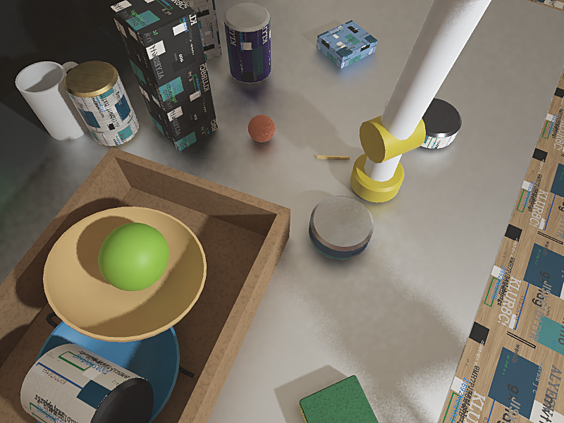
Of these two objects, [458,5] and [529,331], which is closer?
[458,5]

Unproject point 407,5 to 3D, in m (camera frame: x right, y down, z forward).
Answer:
(0.263, -0.429, 0.845)

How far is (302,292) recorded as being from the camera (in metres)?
0.522

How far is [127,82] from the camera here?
719 millimetres

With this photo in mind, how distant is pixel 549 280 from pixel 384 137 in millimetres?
996

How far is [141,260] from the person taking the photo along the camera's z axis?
16.78 inches

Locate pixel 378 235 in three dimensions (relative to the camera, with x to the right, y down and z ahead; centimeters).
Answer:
(13.6, 3.4, 56.6)

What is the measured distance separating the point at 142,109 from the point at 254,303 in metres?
0.405

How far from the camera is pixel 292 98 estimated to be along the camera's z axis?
0.703m

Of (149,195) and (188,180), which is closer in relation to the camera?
(188,180)

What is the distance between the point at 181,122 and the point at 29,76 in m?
0.236

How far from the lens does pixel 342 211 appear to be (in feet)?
1.785

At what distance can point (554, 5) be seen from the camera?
1878mm

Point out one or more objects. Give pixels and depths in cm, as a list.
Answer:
- bowl (110, 304): 45.8 cm
- ball (261, 128): 61.7 cm
- can (84, 389): 36.3 cm

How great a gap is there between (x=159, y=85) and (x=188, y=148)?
133 mm

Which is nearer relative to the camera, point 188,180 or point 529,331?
point 188,180

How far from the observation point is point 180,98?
22.24 inches

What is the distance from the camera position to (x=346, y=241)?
0.521 m
